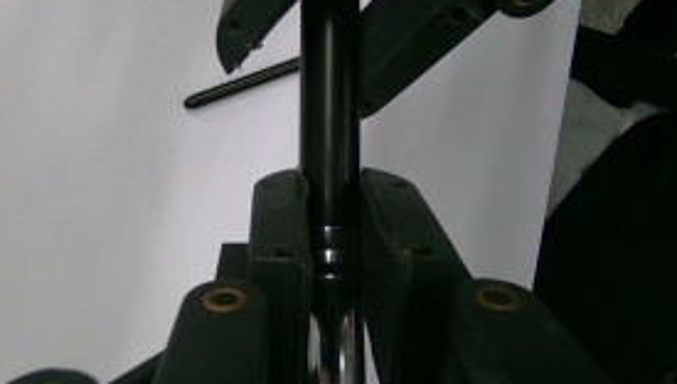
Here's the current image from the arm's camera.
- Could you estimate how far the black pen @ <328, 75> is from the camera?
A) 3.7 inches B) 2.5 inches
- A)
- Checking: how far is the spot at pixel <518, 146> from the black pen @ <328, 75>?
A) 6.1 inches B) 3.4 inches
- A)
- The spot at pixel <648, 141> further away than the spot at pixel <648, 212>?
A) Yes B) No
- A)
